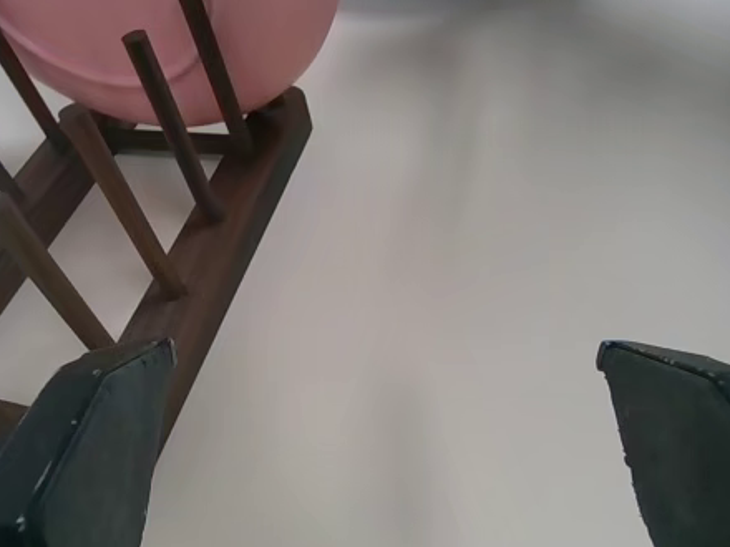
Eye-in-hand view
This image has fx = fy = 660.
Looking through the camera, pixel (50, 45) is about 0.236 m away.
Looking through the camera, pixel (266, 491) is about 0.178 m away.
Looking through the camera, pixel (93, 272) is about 0.242 m away.
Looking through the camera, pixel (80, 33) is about 0.228 m away.
